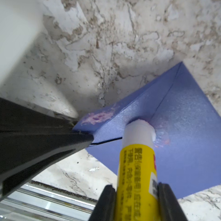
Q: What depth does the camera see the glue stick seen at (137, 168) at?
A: Roughly 75 millimetres.
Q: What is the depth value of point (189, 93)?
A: Roughly 99 millimetres.
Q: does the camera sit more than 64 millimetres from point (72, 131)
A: Yes.
